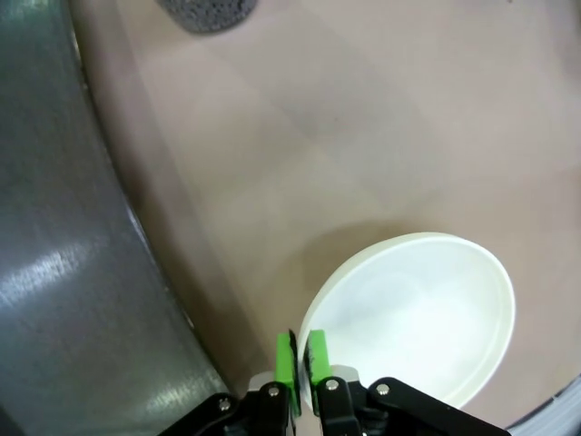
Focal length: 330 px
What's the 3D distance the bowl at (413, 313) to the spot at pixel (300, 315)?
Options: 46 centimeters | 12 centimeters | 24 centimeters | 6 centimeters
6 centimeters
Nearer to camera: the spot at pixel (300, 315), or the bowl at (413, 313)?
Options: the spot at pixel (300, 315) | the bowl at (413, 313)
the bowl at (413, 313)
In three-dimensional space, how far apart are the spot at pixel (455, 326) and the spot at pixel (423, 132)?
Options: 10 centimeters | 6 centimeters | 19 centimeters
10 centimeters
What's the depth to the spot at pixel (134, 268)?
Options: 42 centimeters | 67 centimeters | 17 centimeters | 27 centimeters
17 centimeters
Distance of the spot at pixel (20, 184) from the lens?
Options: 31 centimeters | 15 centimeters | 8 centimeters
15 centimeters
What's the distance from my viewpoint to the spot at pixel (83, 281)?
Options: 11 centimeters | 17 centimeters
17 centimeters
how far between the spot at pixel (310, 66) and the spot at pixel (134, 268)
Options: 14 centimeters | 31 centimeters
14 centimeters
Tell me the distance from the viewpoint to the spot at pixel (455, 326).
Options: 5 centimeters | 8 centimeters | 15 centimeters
15 centimeters
